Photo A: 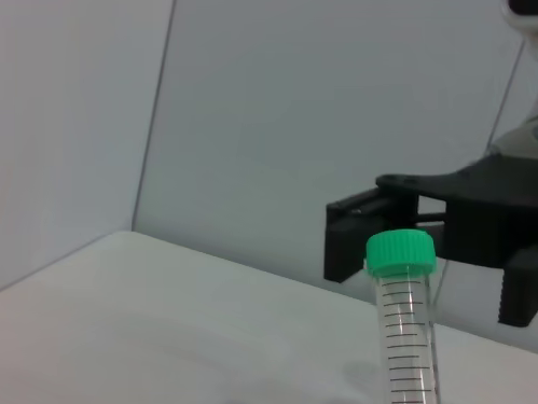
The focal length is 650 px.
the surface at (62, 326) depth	55 cm
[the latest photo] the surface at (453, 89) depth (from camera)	74 cm
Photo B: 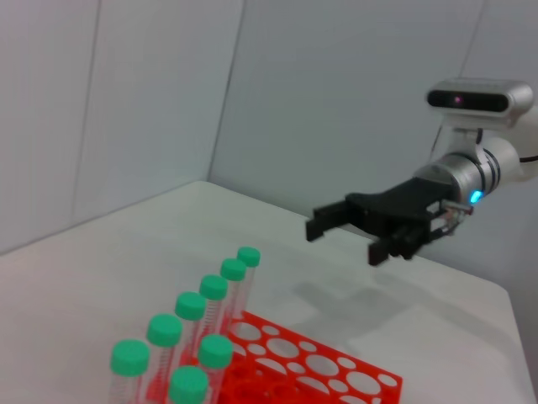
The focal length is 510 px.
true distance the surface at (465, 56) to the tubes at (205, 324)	68 cm
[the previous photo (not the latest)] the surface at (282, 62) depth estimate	77 cm
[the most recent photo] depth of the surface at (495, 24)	82 cm
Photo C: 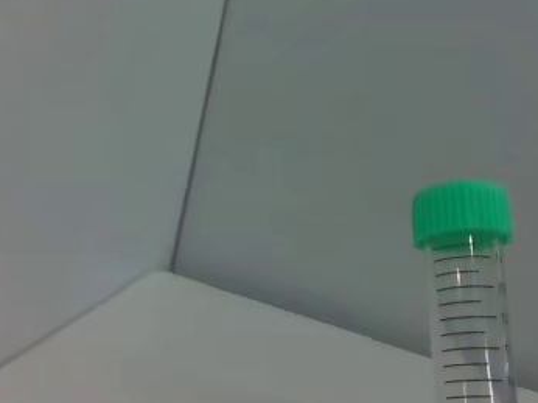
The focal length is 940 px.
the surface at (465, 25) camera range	77 cm
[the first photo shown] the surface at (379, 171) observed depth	77 cm
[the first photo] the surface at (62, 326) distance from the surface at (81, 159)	18 cm
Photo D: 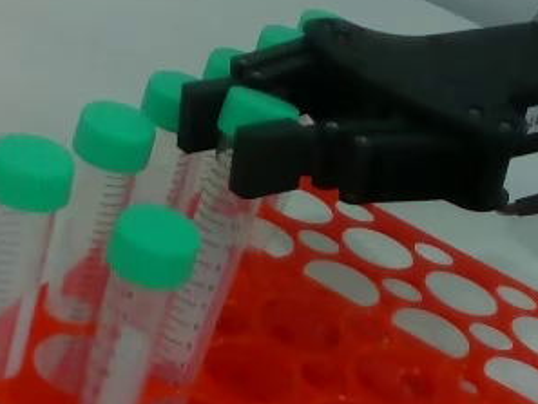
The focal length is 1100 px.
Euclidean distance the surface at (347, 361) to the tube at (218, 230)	8 cm
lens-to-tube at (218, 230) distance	30 cm
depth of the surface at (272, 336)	35 cm
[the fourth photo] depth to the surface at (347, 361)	35 cm
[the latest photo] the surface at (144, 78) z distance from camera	60 cm
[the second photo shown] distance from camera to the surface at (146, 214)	77 cm
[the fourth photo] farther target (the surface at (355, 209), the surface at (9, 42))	the surface at (9, 42)
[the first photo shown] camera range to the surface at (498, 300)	78 cm
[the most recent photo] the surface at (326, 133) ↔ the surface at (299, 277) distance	10 cm
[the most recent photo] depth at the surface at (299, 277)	38 cm
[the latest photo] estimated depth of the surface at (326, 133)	29 cm
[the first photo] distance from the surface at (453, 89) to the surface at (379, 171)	12 cm
